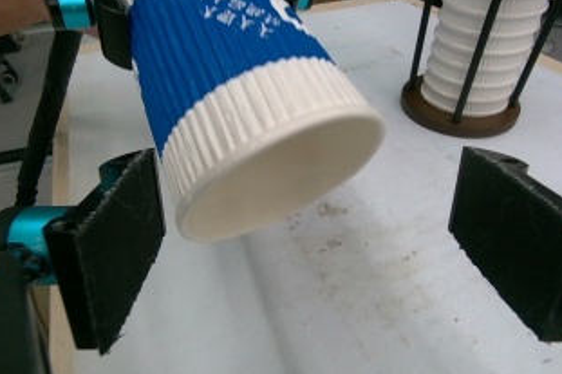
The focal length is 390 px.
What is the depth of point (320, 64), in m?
0.111
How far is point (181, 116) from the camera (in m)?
0.109
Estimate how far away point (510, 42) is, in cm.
30.5
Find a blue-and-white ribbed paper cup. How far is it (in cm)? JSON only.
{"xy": [266, 125], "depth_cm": 9.7}
